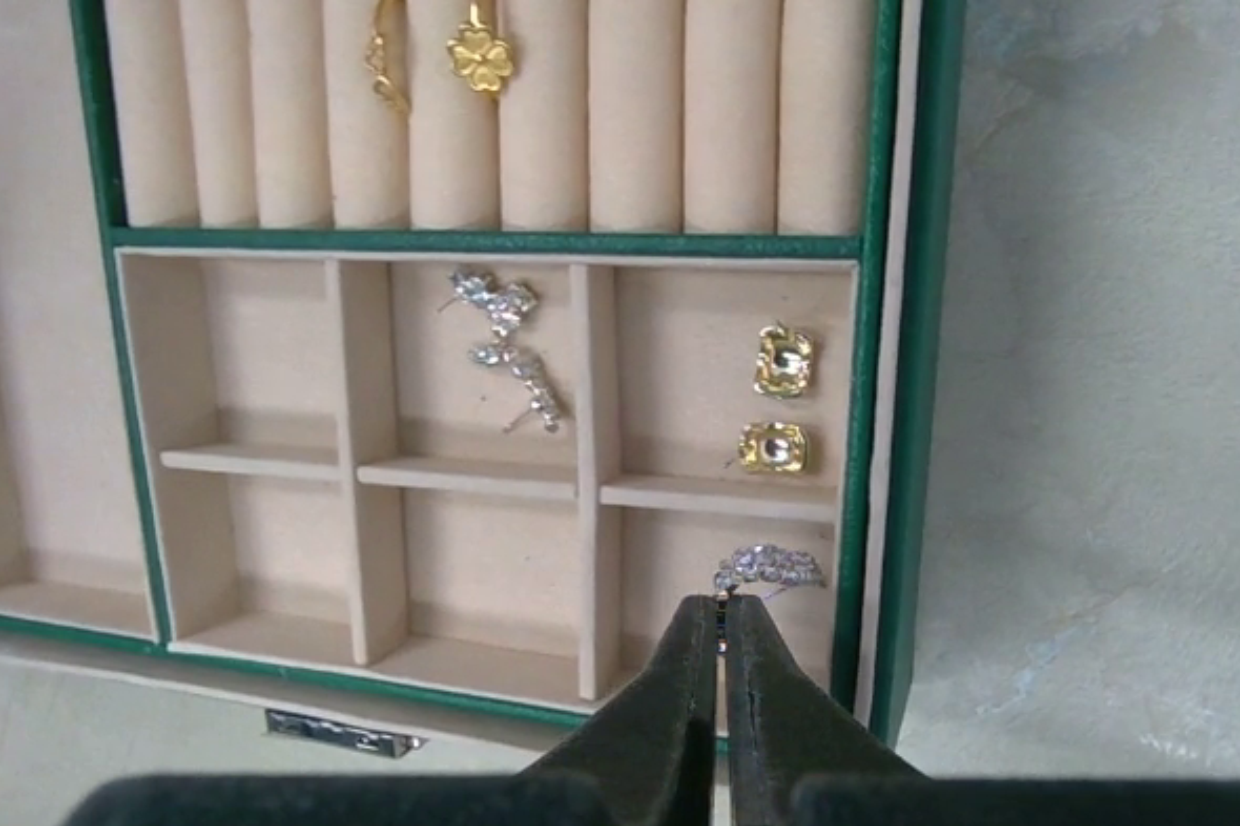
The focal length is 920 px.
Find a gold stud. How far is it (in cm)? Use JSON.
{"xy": [772, 446], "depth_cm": 16.1}
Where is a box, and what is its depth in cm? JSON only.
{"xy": [246, 503], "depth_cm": 19.5}
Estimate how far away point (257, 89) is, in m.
0.161
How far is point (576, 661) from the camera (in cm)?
18.2
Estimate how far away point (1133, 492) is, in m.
0.189
